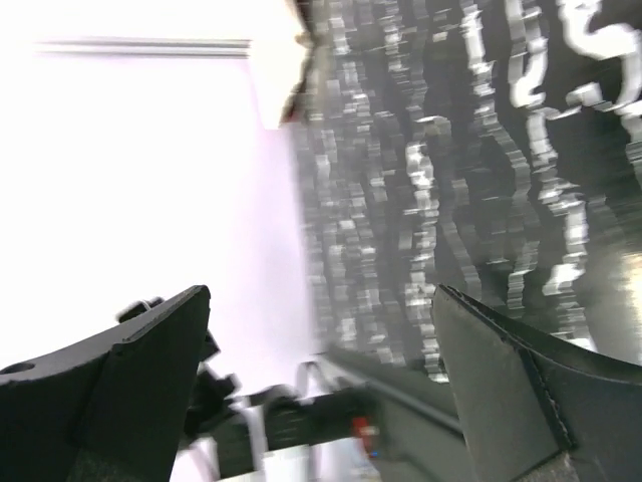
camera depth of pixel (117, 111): 85 centimetres
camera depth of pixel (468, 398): 12 centimetres
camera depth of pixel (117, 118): 85 centimetres
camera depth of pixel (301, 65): 68 centimetres
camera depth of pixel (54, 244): 79 centimetres
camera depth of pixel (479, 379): 11 centimetres
